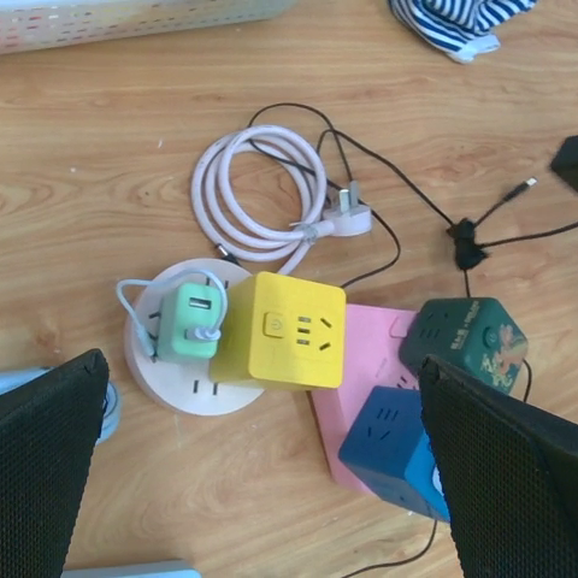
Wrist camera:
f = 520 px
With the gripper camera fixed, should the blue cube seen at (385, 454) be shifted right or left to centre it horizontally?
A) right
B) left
B

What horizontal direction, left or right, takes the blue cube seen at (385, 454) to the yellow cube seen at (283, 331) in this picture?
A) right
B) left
B

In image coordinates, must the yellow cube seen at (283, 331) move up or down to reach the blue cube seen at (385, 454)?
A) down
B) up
A

